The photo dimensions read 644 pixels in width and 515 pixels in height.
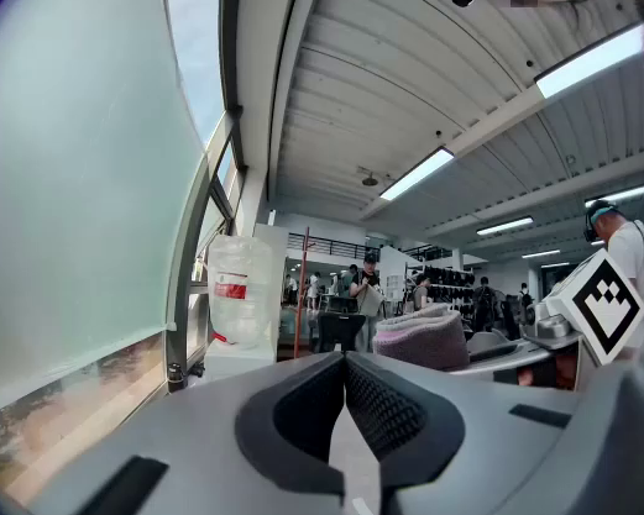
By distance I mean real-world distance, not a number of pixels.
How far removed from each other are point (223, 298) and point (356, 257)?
4.09 metres

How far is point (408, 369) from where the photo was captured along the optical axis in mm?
79

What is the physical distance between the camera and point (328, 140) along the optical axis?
6.727 feet

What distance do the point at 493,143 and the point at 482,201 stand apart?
1537mm

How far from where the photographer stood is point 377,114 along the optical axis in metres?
1.57

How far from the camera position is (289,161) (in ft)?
8.31

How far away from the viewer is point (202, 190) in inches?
46.42

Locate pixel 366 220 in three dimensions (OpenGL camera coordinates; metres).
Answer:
(0.960, 0.812, -3.943)

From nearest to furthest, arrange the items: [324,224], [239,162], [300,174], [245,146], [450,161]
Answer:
[450,161], [245,146], [239,162], [300,174], [324,224]

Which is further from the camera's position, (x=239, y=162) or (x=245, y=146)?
(x=239, y=162)

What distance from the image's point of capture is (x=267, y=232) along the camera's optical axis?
7.312 ft

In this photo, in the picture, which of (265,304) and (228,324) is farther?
(265,304)

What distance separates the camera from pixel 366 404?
0.262 ft

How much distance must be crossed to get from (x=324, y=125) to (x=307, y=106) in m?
0.29

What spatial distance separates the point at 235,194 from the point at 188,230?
47.52 inches

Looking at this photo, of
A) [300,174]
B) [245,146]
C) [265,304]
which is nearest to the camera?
[265,304]

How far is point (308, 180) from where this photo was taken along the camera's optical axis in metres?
3.00

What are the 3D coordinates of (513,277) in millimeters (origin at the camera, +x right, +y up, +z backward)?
(4967, -515, -3437)

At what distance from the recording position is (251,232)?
86.10 inches

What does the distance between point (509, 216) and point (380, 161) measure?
9.924 ft

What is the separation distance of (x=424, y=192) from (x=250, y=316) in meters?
3.15

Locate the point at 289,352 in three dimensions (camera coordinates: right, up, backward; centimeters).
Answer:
(-53.7, -152.7, -282.0)

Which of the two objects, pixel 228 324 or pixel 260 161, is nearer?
pixel 228 324
